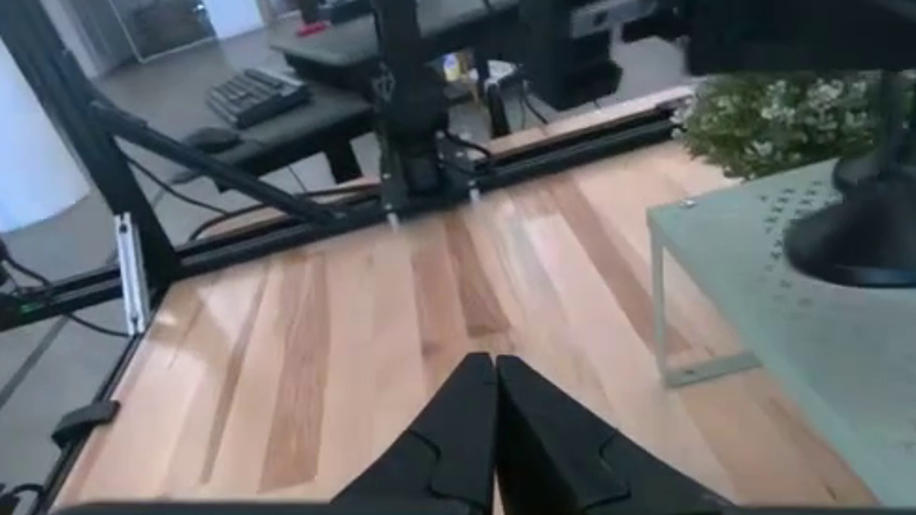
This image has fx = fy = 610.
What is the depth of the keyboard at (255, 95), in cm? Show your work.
Actual span ≈ 14.9 cm
Endpoints: (217, 113), (290, 79)
Apparent span = √((290 − 217)² + (113 − 79)²) = 81 px
Depth = focal length × actual span ÷ apparent span = 610 × 14.9 ÷ 81 = 112.2 cm
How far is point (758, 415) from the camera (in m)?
0.385
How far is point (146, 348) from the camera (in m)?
0.652
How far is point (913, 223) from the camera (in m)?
0.213
